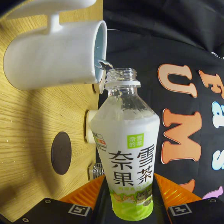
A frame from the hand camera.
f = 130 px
How far are the dark round coaster at pixel (60, 153) and the point at (157, 188) from each other, in centimetres? Number only.
18.1
How far is the white ceramic mug at pixel (54, 57) located from the point at (166, 142), in centimetres? Number only.
68.2
What's the distance to the point at (69, 189) from the camera position, in centimetres? Number only.
21.2
How far back from the lens is the dark round coaster at pixel (60, 153), in centimetres? Number only.
21.1
Could you estimate how far the white ceramic mug at pixel (54, 57) is from the camera, in centimetres? Number only.
7.5
between the point at (87, 145) and the point at (74, 171) which is further from camera
point at (87, 145)
what is distance of the point at (57, 135) to the camera
Give it in centimetres. Number only.
20.7
Assess if the point at (80, 211) is at a larger distance from the camera than the point at (157, 188).
Nope
